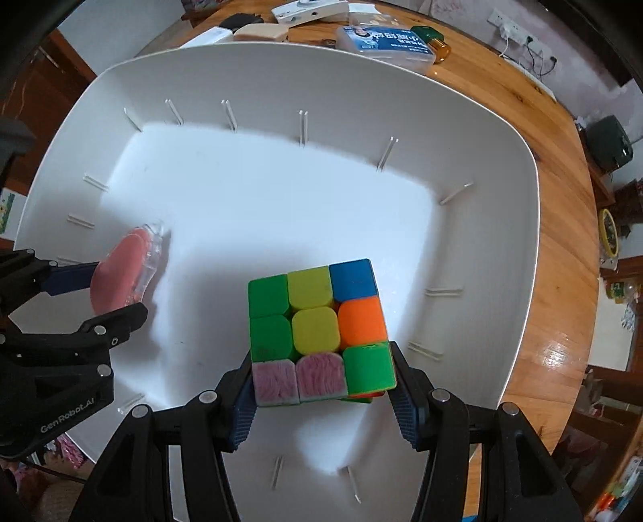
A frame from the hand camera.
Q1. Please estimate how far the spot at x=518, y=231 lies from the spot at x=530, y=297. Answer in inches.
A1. Roughly 1.3 inches.

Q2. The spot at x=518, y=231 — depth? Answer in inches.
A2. Close to 3.4 inches.

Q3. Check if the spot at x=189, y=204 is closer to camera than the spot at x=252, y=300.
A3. no

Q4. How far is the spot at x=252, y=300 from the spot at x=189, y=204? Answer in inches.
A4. I'd say 4.5 inches.

